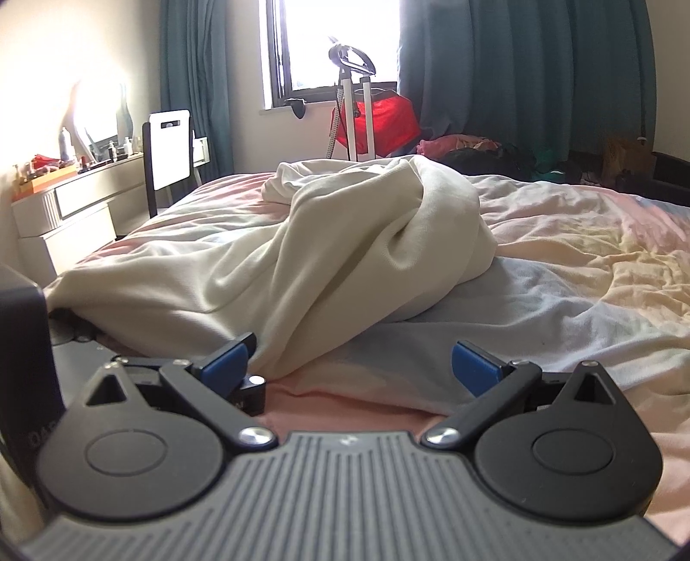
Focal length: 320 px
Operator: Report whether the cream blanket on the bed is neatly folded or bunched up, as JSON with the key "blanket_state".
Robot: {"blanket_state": "bunched up"}
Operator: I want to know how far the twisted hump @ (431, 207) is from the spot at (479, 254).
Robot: 2.8 inches.
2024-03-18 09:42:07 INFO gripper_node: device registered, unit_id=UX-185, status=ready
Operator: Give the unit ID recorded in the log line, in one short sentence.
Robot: The unit ID in the log line is UX-185.
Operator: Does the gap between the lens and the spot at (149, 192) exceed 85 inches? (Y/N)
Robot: N.
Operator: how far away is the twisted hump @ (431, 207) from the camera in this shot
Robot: 11.8 inches.
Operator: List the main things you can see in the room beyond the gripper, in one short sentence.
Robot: I can see a bed with a multicoloured sheet and a cream blanket, a pale dressing table with a mirror, a chair, a window, blue-green curtains and a red bag.
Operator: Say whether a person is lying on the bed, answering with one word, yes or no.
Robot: No
